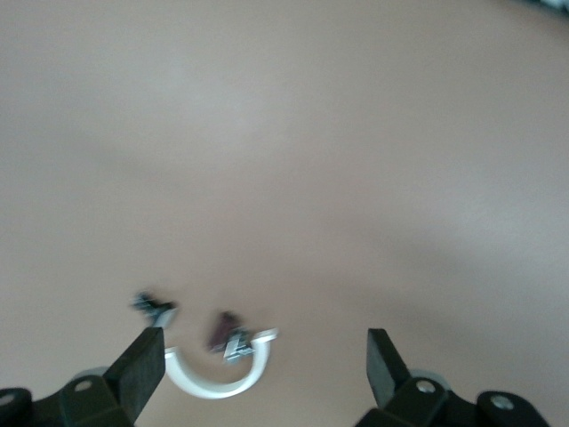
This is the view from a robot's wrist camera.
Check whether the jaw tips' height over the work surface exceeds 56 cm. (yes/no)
No.
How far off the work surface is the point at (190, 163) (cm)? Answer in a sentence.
It's 0 cm up.
